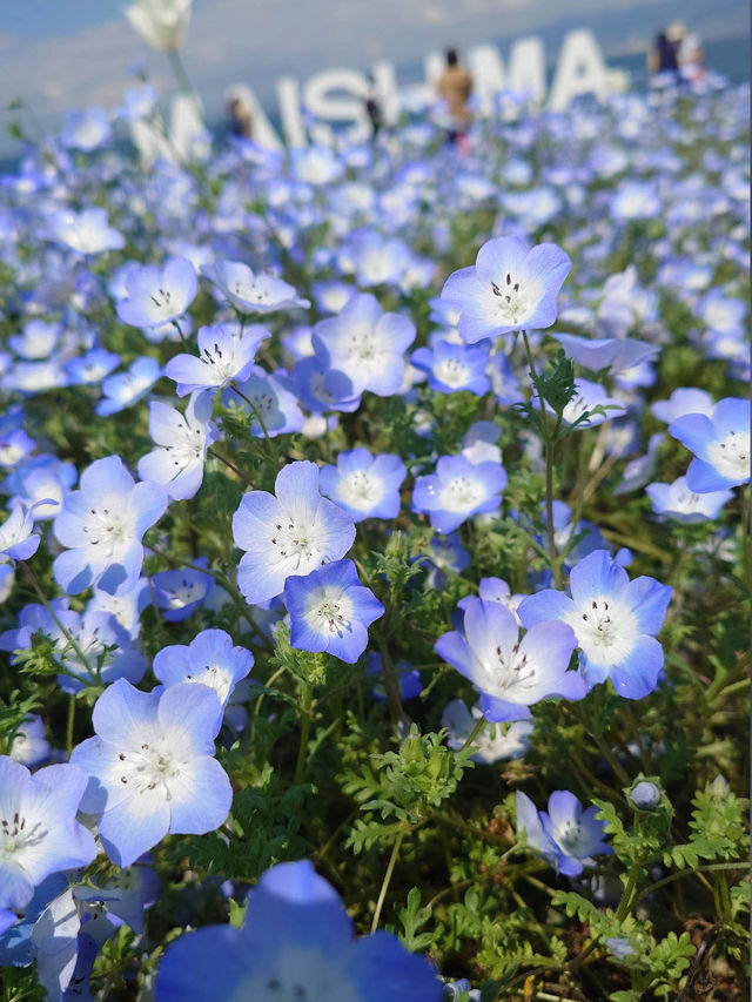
breadth of the pale blue flower at (153, 766): 29 mm.
the blue nemophila flower at (294, 952) longest visible dimension: 32 mm.
camera-nearest of the pale blue flower at (153, 766) and the blue nemophila flower at (294, 952): The blue nemophila flower.
